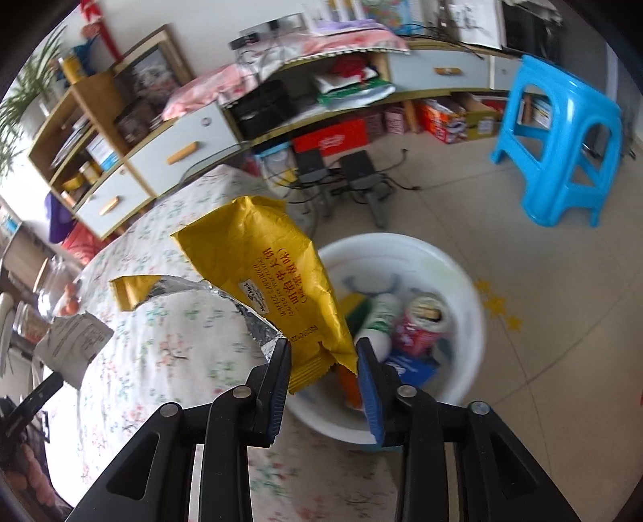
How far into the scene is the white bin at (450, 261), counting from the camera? The camera is 19.7 centimetres from the white bin at (450, 261).
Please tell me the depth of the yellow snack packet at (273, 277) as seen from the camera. Close to 12.6 centimetres.
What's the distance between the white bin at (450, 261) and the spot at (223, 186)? Roughly 34.0 centimetres in a straight line.
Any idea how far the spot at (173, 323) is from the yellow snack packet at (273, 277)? Roughly 18.6 centimetres in a straight line.
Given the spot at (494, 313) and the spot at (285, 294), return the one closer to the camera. The spot at (285, 294), it seems.
